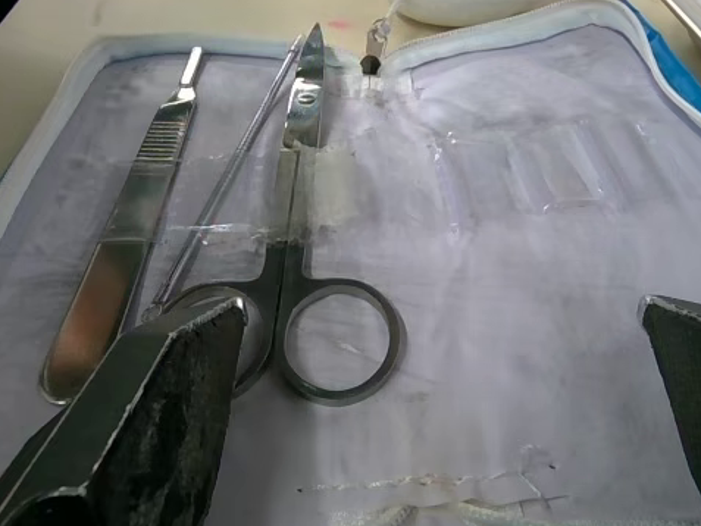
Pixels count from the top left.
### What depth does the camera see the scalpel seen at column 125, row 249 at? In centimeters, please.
11.8 cm

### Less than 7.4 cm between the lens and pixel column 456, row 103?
No

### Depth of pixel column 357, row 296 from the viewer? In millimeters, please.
110 mm

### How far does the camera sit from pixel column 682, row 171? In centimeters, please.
12.6 cm

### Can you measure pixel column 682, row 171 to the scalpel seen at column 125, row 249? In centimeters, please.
12.2 cm

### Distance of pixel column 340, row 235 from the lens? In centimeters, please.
12.0 cm

